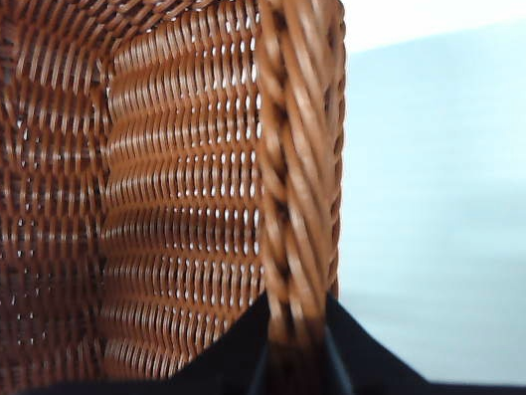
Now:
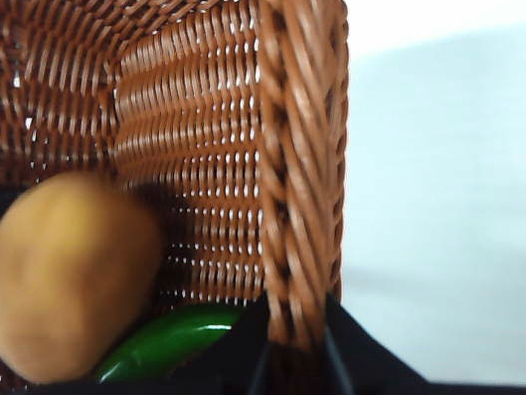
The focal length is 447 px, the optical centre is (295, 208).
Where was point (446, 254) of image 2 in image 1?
[372, 275]
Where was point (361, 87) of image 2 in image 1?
hidden
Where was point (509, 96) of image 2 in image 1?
[419, 126]
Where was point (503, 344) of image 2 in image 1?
[425, 358]
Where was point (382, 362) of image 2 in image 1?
on the gripper
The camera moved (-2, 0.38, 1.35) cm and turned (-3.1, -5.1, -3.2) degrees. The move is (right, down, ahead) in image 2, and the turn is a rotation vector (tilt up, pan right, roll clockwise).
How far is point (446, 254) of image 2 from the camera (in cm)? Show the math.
Same point in image 1: (372, 275)
Lens distortion: small
Without the rotation = (372, 275) rotated by (3.1, 5.1, 3.2) degrees = (410, 257)
Parallax in x = 410 - 446 = -36 px
Pixels from centre = 410 - 295 = 115 px
Depth = (focal length * move right - pixels from centre * move ahead) / parallax = (447 * (-2) - 115 * 1.35) / (-36) = (-894 - 155.25) / (-36) = -1049.25 / (-36) = 29.1 cm
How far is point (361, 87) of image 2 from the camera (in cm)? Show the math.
Same point in image 1: hidden, so can't triangulate
Depth by eye: about 37.7 cm
